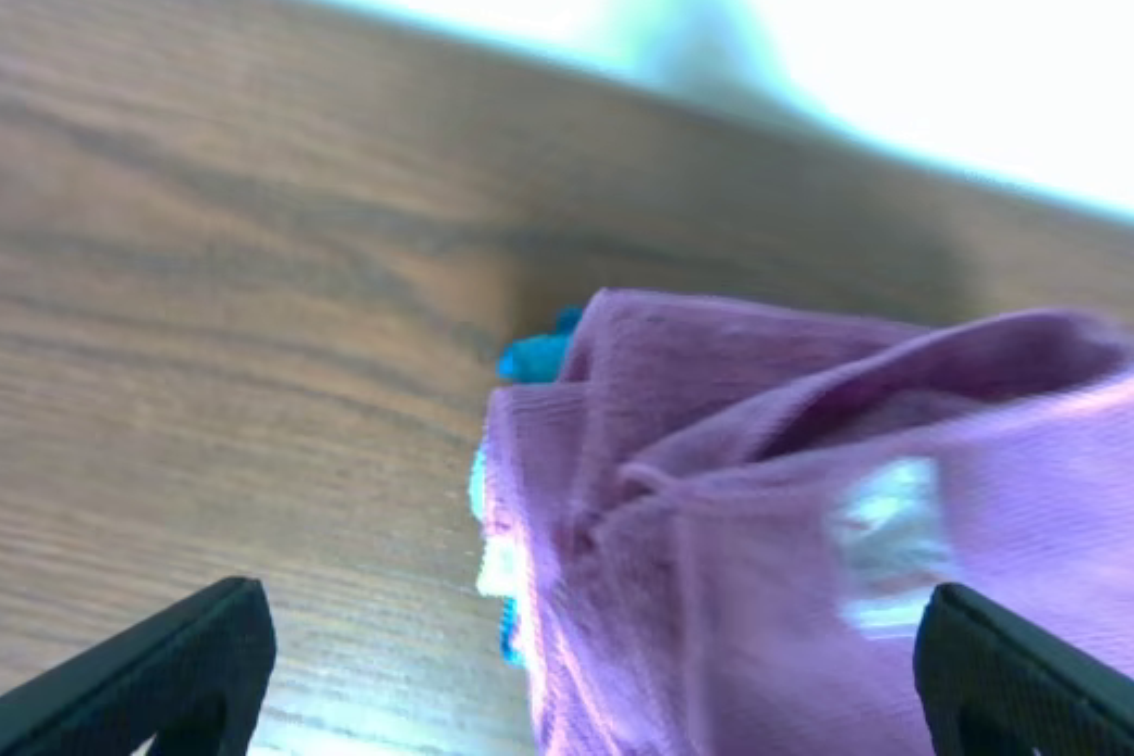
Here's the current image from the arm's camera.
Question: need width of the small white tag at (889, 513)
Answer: roughly 22 mm

